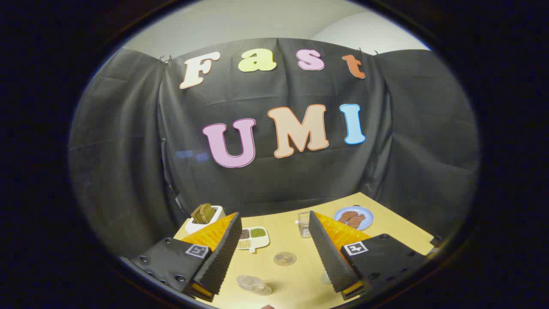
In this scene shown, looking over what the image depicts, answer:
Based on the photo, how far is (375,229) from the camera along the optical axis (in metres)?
0.434

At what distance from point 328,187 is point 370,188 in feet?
1.164

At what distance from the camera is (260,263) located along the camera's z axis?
368 millimetres

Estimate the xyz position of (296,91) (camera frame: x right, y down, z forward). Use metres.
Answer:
(0.108, -0.463, 0.732)

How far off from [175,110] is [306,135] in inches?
33.09

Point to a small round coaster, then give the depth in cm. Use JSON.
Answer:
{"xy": [285, 258], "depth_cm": 39.0}

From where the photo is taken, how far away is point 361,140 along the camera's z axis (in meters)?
0.853

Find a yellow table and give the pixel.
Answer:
[401,237]

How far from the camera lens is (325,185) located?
87.1cm

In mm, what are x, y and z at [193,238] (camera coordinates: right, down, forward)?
(-66, 70, 78)

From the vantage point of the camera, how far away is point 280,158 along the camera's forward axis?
799mm

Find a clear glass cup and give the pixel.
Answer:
(304, 224)

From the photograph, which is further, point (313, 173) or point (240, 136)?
point (313, 173)

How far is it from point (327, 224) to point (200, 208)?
0.522 metres

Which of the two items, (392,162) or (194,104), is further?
(392,162)

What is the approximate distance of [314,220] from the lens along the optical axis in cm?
12.2

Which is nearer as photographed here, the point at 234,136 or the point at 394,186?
the point at 234,136

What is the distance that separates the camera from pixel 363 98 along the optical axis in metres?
0.808

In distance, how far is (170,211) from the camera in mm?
663

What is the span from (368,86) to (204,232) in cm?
128.4
